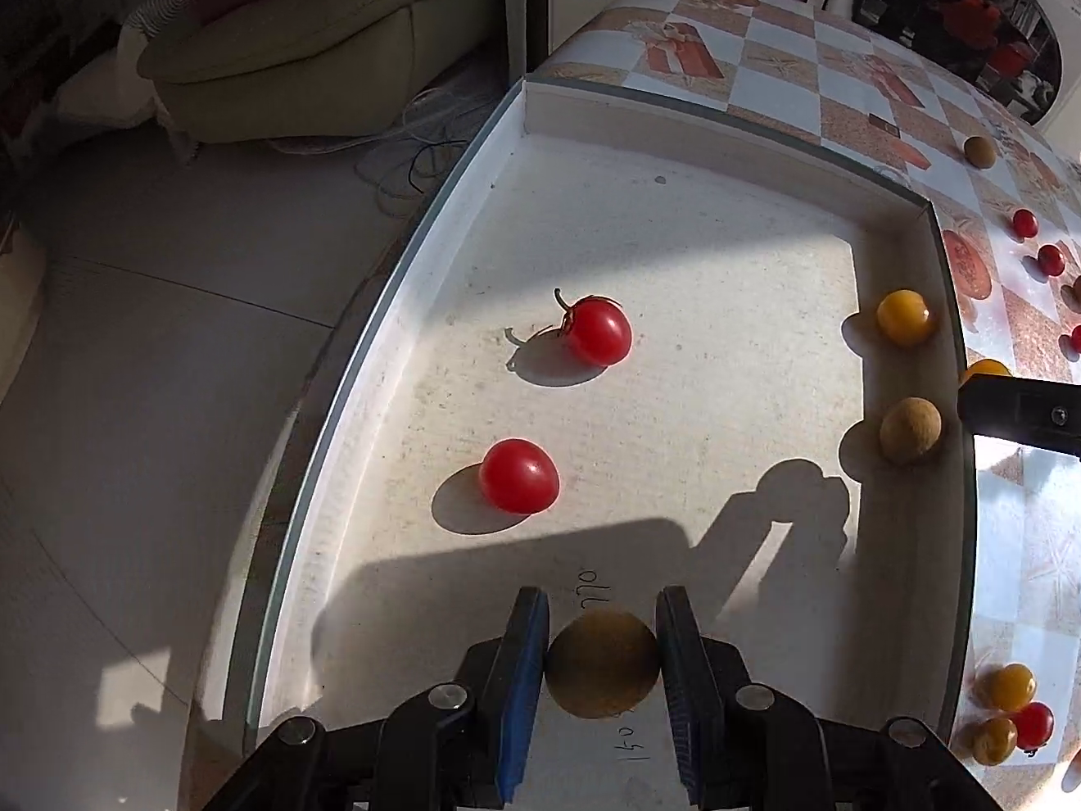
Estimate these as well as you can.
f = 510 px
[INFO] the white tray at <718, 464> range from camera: 167 mm.
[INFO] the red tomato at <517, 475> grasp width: 23 mm.
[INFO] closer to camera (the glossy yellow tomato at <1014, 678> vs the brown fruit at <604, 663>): The brown fruit.
